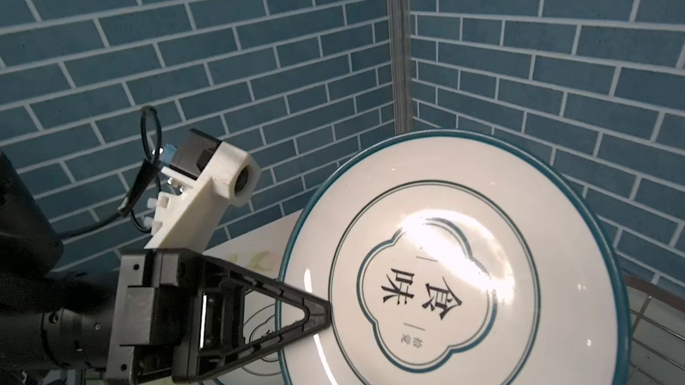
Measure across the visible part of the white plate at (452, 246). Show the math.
Real span ≈ 14.1 cm
Opposite edges: (327, 329), (628, 324)
Span in pixels = sqrt((628 - 327)^2 + (329 - 324)^2) = 301 px
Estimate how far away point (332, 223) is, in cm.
21.1
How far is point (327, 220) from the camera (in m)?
0.212
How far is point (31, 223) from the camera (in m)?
0.185
